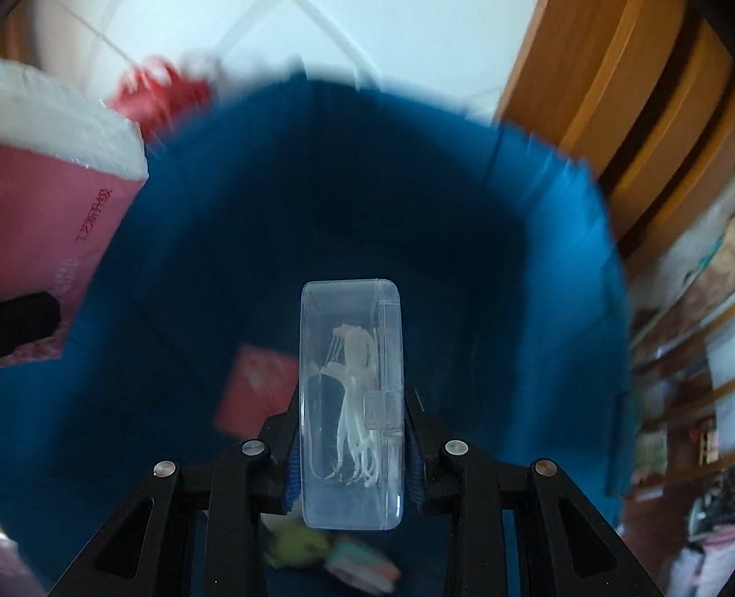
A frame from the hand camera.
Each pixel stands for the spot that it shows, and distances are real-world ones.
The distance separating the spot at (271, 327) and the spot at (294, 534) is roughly 27.2 centimeters.
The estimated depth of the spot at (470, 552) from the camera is 4.1 centimeters.
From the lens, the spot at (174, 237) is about 22.8 centimeters away.
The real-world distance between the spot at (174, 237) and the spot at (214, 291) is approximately 8.8 centimeters.
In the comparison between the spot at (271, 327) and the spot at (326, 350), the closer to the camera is the spot at (326, 350).
